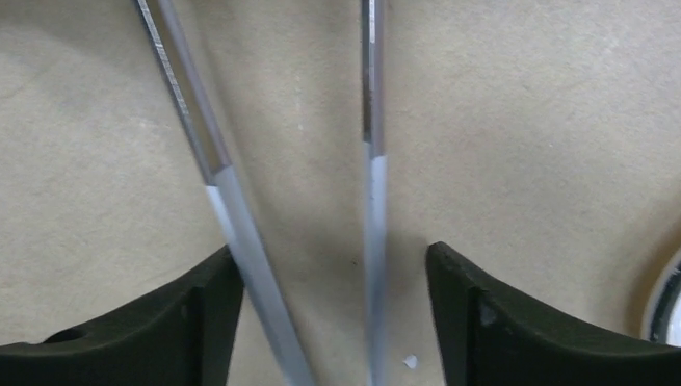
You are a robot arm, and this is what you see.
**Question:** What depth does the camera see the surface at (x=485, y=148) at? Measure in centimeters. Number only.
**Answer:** 14.3

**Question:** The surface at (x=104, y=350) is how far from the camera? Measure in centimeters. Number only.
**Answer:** 6.2

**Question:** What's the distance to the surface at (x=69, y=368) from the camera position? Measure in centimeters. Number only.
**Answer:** 5.3

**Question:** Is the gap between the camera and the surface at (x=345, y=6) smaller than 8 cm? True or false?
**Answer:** false

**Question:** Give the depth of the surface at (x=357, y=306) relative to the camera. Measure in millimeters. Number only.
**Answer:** 159

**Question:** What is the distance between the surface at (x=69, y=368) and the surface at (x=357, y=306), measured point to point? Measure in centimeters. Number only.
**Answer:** 11.4

